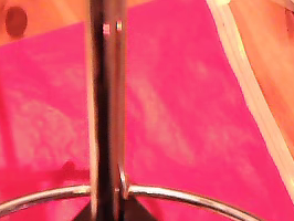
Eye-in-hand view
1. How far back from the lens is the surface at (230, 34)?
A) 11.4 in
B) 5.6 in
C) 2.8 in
A) 11.4 in
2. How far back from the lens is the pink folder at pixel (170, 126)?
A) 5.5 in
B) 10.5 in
B) 10.5 in
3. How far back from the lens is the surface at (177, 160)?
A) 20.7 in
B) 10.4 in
B) 10.4 in
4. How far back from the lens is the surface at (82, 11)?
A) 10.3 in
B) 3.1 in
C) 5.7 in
A) 10.3 in
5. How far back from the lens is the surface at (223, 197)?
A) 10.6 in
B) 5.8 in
A) 10.6 in
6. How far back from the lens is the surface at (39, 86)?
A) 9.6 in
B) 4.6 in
A) 9.6 in
